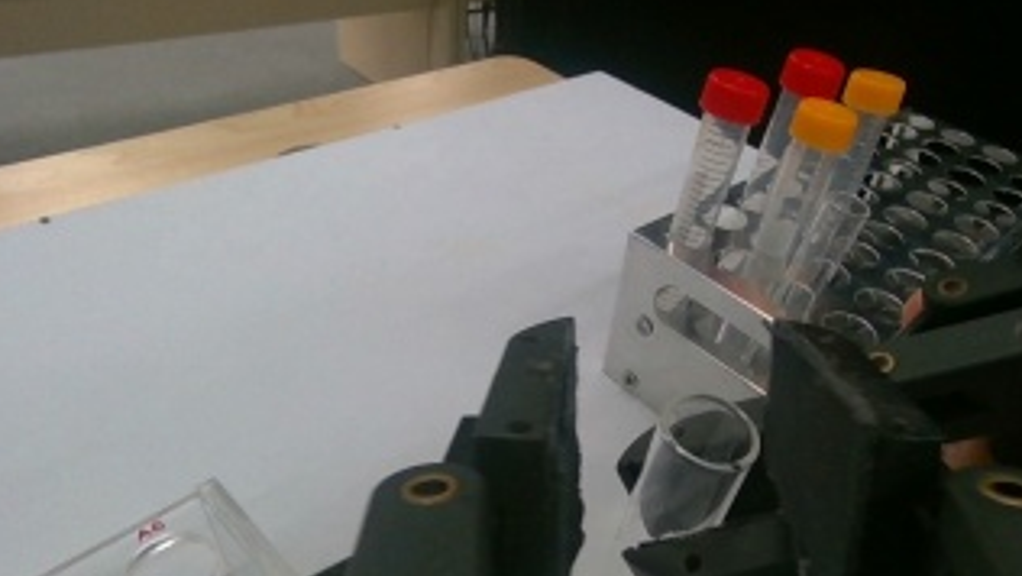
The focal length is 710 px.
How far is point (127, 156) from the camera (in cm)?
42.5
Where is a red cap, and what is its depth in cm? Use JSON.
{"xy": [735, 92], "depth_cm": 22.8}
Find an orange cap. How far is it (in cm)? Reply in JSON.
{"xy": [823, 121], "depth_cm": 23.4}
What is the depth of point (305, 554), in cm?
23.0
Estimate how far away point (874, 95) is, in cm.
26.0
